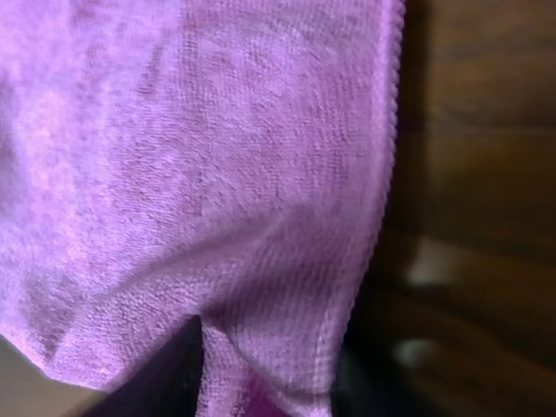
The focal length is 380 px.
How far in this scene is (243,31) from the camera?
104 mm

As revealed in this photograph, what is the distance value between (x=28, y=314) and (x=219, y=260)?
12.7 centimetres

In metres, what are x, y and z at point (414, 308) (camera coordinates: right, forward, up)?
(0.030, 0.085, -0.022)

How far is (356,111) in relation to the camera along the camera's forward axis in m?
0.087

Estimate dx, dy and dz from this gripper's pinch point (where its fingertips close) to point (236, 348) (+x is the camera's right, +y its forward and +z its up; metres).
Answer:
(-0.008, 0.005, -0.003)

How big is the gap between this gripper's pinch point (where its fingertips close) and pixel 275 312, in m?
0.009

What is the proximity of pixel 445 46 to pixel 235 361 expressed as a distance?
0.296 ft

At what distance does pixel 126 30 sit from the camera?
13.4cm

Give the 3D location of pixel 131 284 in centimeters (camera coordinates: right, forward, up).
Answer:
(-5.2, 13.0, -2.7)

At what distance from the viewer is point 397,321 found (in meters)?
0.087

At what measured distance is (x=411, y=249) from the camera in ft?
0.275

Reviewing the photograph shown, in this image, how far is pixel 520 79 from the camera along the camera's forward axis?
7.1 cm

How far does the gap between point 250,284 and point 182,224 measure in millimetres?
34

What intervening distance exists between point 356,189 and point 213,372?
64 mm

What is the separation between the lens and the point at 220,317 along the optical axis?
0.335 ft

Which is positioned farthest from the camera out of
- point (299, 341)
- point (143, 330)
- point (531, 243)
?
point (143, 330)

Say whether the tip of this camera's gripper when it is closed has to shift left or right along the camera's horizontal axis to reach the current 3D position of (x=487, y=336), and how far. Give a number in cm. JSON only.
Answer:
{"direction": "right", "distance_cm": 4.5}

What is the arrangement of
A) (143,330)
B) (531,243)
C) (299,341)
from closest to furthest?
(531,243) → (299,341) → (143,330)

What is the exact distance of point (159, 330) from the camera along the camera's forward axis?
0.117 m

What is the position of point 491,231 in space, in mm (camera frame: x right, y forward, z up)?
(42, 75, -4)

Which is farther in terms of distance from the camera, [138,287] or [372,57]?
[138,287]

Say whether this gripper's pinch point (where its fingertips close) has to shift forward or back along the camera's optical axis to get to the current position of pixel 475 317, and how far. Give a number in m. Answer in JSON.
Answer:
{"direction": "back", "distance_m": 0.017}

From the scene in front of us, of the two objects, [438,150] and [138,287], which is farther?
[138,287]

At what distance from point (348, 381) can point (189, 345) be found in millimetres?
33

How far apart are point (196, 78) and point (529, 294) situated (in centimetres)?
10.1

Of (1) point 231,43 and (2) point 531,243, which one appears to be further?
(1) point 231,43

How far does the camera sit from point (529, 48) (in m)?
0.070
